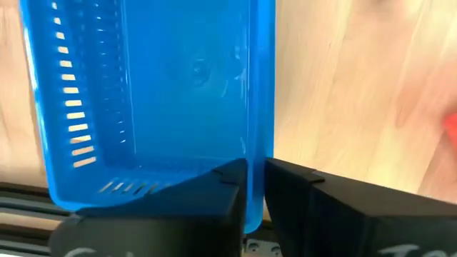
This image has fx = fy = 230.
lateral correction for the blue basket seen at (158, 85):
left
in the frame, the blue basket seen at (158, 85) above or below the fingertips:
above
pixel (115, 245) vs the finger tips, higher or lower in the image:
lower
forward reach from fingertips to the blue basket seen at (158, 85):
0.100 meters
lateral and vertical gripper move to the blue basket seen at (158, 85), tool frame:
left by 0.072 meters, up by 0.025 meters
